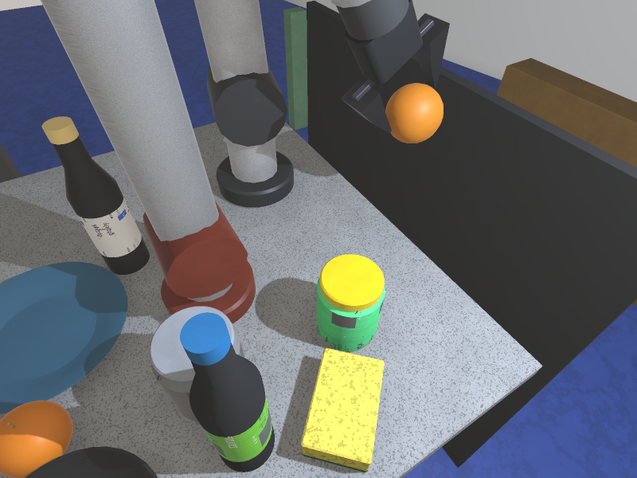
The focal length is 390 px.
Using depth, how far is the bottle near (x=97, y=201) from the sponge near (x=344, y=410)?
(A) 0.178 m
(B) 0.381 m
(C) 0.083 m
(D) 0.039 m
B
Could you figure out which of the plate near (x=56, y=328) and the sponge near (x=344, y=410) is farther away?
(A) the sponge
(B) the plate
B
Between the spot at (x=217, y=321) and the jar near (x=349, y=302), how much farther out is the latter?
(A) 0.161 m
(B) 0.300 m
A
